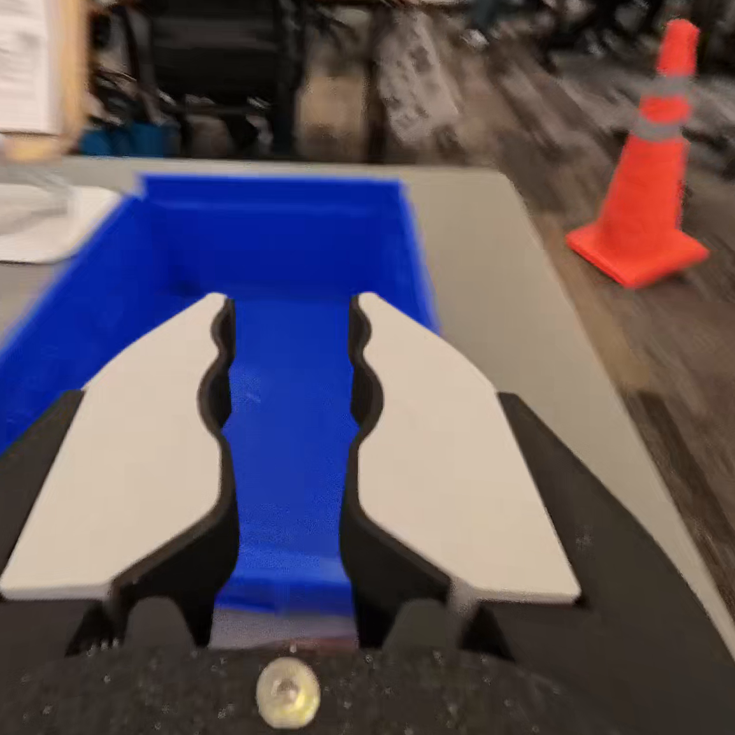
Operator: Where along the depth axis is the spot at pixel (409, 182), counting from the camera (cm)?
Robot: 64.1 cm
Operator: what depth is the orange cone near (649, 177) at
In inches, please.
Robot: 64.8 in
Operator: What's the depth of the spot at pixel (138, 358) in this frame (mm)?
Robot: 95 mm
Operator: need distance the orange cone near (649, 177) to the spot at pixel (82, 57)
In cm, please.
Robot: 169.1 cm
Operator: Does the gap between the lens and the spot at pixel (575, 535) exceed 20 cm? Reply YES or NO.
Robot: NO
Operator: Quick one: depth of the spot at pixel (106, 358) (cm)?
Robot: 31.8 cm
